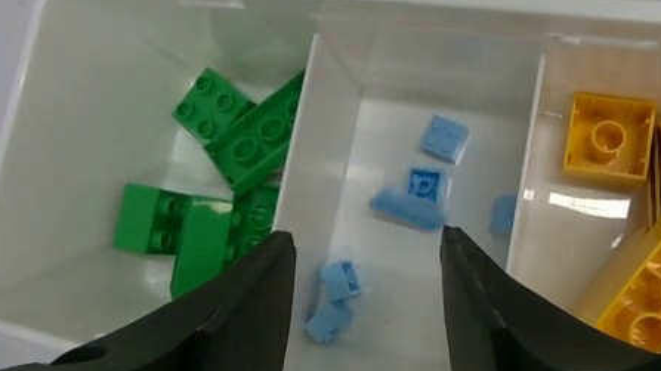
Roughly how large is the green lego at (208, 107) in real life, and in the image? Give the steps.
Physical size ≈ 3.1 cm
Edge pixels: (187, 129), (231, 85)
Apparent size = √((231 − 187)² + (129 − 85)²) = 62 px
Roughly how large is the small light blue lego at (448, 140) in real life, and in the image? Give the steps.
Physical size ≈ 1.9 cm
Edge pixels: (425, 131), (463, 146)
Apparent size = √((463 − 425)² + (146 − 131)²) = 41 px
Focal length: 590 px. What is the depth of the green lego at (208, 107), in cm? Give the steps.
Distance = focal length × physical size / apparent size = 590 × 3.1 / 62 = 29.5 cm
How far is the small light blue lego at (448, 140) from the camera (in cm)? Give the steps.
Distance = focal length × physical size / apparent size = 590 × 1.9 / 41 = 27.3 cm
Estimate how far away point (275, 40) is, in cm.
24.8
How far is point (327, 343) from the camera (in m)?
0.271
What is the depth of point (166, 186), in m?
0.306
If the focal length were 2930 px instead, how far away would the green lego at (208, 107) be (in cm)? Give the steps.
Distance = focal length × physical size / apparent size = 2930 × 3.1 / 62 = 146.5 cm
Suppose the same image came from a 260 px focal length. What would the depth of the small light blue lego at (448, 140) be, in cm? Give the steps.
Distance = focal length × physical size / apparent size = 260 × 1.9 / 41 = 12.0 cm
